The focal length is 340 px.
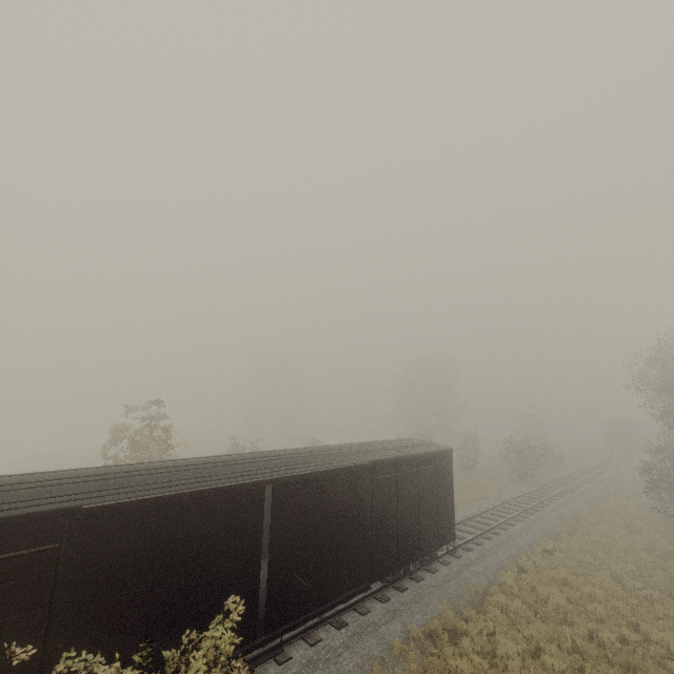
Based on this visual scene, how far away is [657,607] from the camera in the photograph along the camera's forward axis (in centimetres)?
1202

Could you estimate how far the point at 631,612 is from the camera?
473 inches

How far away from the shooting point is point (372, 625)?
34.1 ft

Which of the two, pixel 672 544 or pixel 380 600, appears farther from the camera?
pixel 672 544

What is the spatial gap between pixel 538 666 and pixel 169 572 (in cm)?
1027

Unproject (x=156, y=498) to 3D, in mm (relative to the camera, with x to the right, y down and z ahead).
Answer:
(-3523, 3154, 6574)

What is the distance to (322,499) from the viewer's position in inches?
375

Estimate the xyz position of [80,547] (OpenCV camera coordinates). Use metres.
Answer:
(-4.45, 3.64, 5.84)

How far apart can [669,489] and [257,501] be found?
2657 centimetres

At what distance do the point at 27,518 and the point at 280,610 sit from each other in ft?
19.4

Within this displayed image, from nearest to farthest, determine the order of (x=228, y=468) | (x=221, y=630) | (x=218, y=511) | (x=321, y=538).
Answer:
(x=221, y=630) → (x=218, y=511) → (x=228, y=468) → (x=321, y=538)

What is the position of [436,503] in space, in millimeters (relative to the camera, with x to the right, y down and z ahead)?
(3954, 6633, 13391)

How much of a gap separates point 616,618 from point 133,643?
1481 centimetres

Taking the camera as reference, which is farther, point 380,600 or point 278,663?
point 380,600

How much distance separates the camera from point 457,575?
13664 millimetres

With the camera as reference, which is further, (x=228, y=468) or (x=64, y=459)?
(x=64, y=459)

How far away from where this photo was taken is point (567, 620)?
38.4 feet

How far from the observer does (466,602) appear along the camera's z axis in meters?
12.0

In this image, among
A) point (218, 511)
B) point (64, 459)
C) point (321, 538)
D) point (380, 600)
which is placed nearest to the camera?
point (218, 511)

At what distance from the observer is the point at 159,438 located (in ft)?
57.9

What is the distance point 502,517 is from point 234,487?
19.3m

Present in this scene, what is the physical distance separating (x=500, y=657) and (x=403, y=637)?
2676 mm
